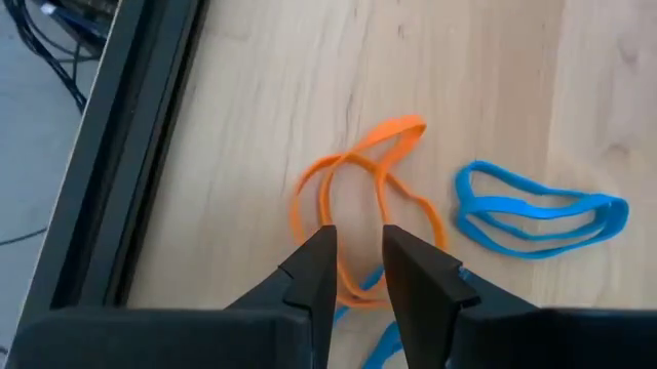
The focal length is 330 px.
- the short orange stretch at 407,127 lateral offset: 2 cm right
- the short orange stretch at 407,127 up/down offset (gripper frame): 3 cm up
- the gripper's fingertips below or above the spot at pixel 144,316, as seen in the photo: above
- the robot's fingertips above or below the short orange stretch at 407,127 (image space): below
